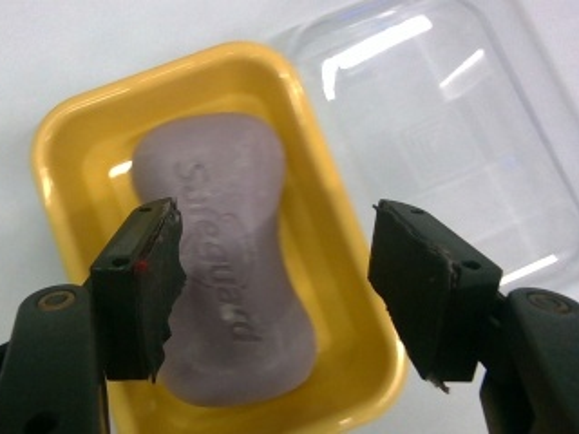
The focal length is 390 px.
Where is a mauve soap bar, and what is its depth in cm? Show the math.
Location: (210, 161)
Edges: (203, 117), (244, 401)
Size in the image = sqrt((244 - 203)^2 + (401 - 117)^2) = 287 px
True size: about 9.1 cm
Distance = focal length * true size / size in the image = 390 * 9.1 / 287 = 12.4 cm
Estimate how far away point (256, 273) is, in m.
0.118
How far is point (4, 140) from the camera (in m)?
0.162
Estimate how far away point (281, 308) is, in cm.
11.9
